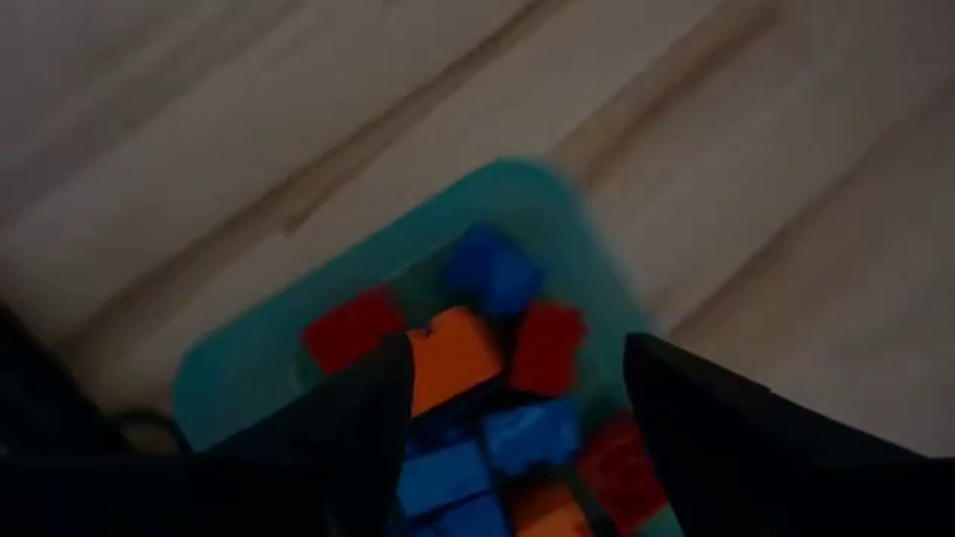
(1) If I nudge the gripper to the left, will it move toward the orange brick at (x=455, y=352)?
Solution: yes
(2) which way from the gripper is the long blue block at (x=445, y=476) in the image, left or right?
Solution: left
(3) Looking at the frame, which way is the orange brick at (x=455, y=352) from the long blue block at (x=445, y=476), up or down?
Solution: up
(4) Suppose the gripper extends 0.01 m forward. Do the fingertips end up short of the point level with the long blue block at (x=445, y=476)?
Solution: yes
